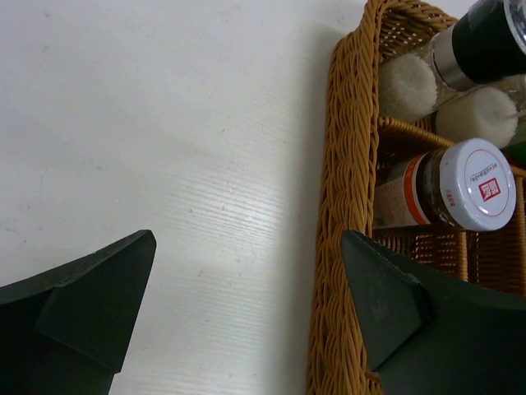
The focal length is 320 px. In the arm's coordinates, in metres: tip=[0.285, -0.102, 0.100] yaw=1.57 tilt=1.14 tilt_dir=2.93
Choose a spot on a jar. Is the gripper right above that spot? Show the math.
Jar: at (459, 187)
Where the gripper would land: (198, 249)
Offset right in the picture ~ 0.134 m
Offset up in the picture ~ 0.035 m
Picture right, in the arm's axes = (cos(yaw), sin(yaw)) = (cos(1.57), sin(1.57)) = (0.001, 1.000)
Picture up, in the arm's axes = (-sin(yaw), cos(yaw)) = (-1.000, 0.001)
Move = offset right * picture right + offset up * picture up = 0.134 * (0.001, 1.000) + 0.035 * (-1.000, 0.001) = (-0.035, 0.134) m
New position = tip + move = (0.285, -0.102) + (-0.035, 0.134) = (0.250, 0.032) m
Length of the move = sqrt((-0.035)**2 + 0.134**2) = 0.138 m
Lined up (within 0.02 m)? 0.138 >= 0.02, so no
